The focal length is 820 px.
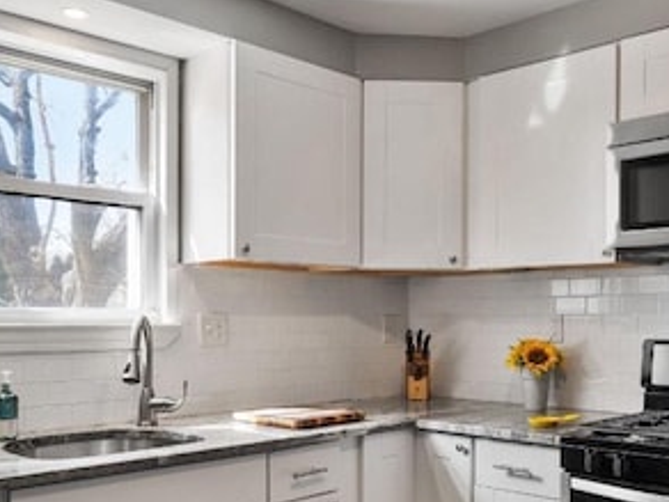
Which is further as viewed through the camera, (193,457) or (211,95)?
(211,95)

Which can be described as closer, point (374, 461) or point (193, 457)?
point (193, 457)

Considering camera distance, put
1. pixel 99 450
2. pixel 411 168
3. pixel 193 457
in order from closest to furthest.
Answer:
pixel 193 457, pixel 99 450, pixel 411 168

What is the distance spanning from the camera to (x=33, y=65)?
2944mm

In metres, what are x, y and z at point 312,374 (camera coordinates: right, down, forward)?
(-0.09, 0.53, 3.50)

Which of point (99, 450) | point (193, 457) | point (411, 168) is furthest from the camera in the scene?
point (411, 168)

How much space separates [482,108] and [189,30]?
1.14 metres

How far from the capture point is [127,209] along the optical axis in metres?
3.15

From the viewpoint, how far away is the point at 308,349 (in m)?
3.50

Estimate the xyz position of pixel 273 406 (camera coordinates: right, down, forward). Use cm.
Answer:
(-24, 63, 333)

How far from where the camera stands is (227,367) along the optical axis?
3226 millimetres

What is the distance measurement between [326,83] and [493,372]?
1.38 m

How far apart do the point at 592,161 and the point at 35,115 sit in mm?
1916

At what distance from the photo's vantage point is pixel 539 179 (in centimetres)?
305

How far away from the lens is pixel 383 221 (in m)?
3.33

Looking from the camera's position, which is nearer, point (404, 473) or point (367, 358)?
point (404, 473)

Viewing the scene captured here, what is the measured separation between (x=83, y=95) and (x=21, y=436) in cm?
121

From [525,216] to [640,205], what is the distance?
1.64 ft

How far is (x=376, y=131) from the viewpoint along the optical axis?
337 centimetres

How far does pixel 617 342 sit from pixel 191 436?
163cm

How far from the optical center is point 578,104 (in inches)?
116

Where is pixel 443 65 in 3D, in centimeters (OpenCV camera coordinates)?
(45, -75, 343)

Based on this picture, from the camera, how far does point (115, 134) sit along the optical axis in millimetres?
3151
